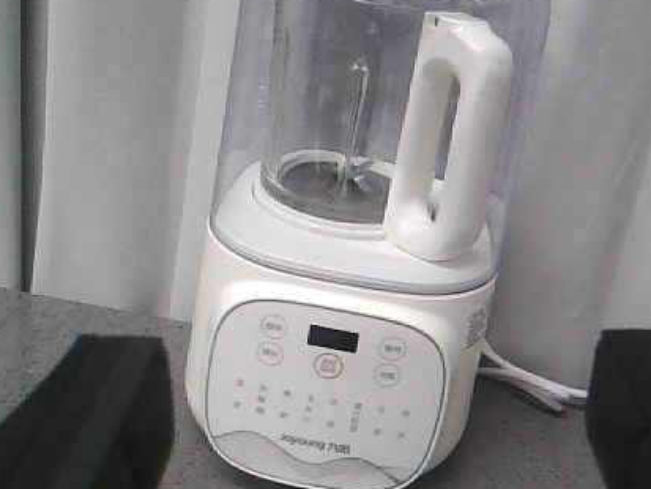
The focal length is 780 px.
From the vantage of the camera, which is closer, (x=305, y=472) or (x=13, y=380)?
(x=305, y=472)

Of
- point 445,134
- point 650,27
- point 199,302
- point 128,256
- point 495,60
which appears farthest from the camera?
point 128,256

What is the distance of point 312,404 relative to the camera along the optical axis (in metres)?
0.497

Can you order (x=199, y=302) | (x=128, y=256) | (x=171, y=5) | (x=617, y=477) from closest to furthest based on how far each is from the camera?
1. (x=617, y=477)
2. (x=199, y=302)
3. (x=171, y=5)
4. (x=128, y=256)

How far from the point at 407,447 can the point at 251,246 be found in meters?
0.160

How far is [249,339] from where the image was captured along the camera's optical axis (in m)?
0.487

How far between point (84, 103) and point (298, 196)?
22.4 centimetres

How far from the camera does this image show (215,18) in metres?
0.603

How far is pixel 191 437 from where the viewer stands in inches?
22.91

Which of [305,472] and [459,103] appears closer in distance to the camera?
[459,103]

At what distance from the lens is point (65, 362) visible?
10.4 cm

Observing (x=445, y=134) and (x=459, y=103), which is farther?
(x=445, y=134)

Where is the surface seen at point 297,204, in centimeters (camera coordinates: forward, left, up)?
(52.1, 1.9, 2.7)

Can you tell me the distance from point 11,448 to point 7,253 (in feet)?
2.209

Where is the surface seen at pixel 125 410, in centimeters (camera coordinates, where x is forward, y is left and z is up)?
(9.5, 2.3, -1.9)

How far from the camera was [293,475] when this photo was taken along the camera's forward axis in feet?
1.705

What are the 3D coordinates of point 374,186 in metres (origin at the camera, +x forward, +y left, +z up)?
(0.530, -0.033, 0.039)

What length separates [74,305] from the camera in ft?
2.354

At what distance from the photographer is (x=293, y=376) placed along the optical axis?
0.491 m

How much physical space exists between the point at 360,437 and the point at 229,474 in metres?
0.108

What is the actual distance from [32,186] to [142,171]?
0.102 m

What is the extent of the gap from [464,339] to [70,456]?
1.389 ft

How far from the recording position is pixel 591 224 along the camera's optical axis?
2.086ft
